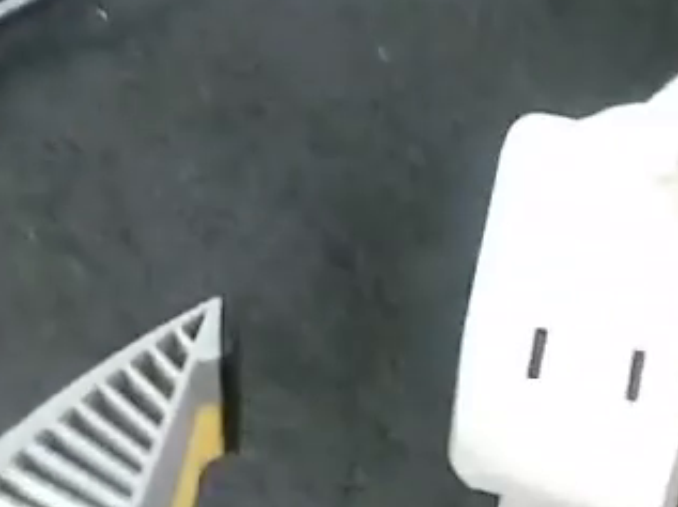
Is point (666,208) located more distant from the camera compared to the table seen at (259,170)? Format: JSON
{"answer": false}
